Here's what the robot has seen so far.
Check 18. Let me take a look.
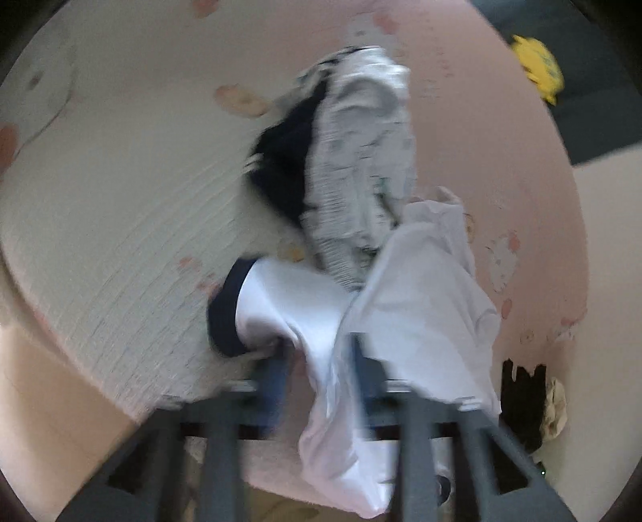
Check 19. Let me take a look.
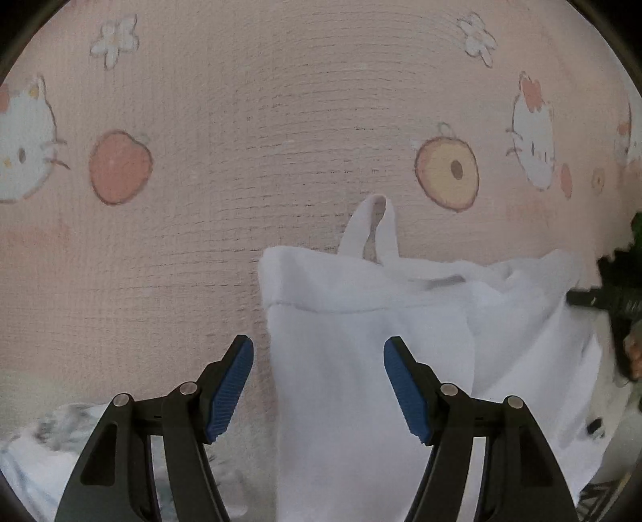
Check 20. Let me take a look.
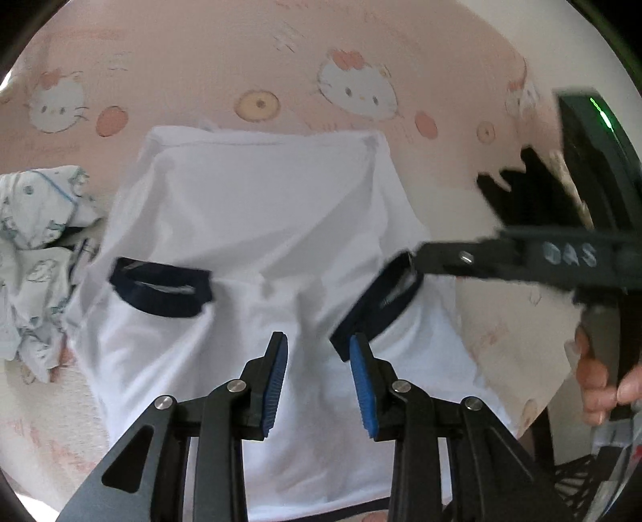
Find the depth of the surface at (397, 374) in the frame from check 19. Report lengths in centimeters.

9.4 cm

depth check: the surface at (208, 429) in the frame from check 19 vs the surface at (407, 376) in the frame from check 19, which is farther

the surface at (407, 376) in the frame from check 19

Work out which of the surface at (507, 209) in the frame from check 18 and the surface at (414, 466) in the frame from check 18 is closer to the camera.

the surface at (414, 466) in the frame from check 18

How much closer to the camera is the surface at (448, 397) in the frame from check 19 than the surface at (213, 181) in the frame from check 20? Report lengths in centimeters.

14.6 cm

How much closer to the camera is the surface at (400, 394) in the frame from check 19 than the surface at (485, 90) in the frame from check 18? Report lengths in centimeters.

25.8 cm

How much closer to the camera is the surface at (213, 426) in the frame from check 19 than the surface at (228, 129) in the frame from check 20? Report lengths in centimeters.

23.2 cm

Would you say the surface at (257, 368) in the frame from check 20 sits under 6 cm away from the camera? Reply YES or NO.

NO

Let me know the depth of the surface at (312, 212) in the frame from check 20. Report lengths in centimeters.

22.8 cm

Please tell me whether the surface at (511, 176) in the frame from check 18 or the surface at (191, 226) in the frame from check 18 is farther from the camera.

the surface at (511, 176) in the frame from check 18

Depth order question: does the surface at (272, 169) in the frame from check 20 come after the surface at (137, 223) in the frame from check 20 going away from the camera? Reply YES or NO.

YES

